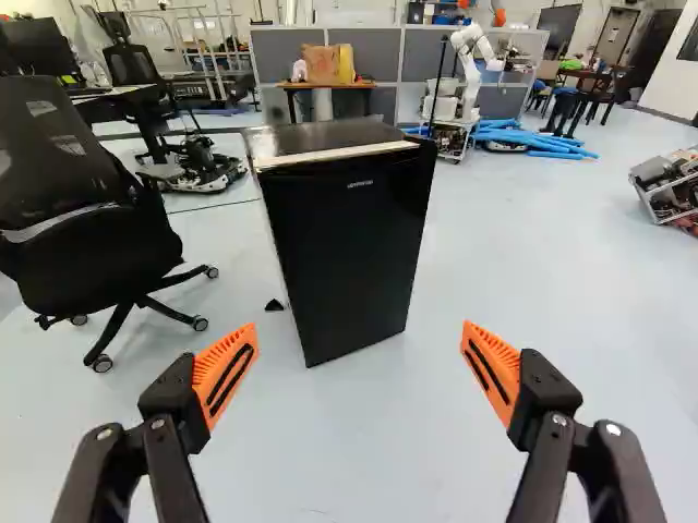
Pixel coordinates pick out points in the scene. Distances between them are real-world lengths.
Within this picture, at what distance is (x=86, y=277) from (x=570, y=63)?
22.974 feet

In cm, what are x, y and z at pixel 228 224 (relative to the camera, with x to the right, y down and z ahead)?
(-98.5, -35.4, 195.7)

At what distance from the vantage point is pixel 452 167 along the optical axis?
9.361 ft

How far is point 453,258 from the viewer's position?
1619mm

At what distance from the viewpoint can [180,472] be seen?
0.285 feet

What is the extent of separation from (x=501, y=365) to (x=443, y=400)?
97.5 centimetres

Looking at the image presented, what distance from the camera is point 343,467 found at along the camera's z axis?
0.813 meters

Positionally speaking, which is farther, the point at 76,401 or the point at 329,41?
the point at 329,41

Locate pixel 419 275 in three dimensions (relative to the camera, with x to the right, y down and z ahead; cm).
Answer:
(34.6, 1.8, 150.7)

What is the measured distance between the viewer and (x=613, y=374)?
104.8 centimetres

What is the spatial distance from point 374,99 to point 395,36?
0.627 meters

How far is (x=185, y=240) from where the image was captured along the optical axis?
1799mm

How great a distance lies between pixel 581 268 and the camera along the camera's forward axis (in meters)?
1.560

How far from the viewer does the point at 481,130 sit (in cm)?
324.8

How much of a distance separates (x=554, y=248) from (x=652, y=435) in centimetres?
113.1

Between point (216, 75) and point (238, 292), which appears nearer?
point (238, 292)

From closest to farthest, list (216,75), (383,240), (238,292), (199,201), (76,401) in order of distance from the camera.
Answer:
(383,240) < (76,401) < (238,292) < (199,201) < (216,75)

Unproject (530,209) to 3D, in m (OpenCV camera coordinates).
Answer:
(1.396, -0.509, 2.114)

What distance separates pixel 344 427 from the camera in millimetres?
903

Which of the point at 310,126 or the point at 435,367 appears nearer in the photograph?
the point at 310,126

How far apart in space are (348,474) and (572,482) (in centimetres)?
71.4

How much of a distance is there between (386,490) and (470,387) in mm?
472

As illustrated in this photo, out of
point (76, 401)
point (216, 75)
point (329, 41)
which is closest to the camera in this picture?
point (76, 401)
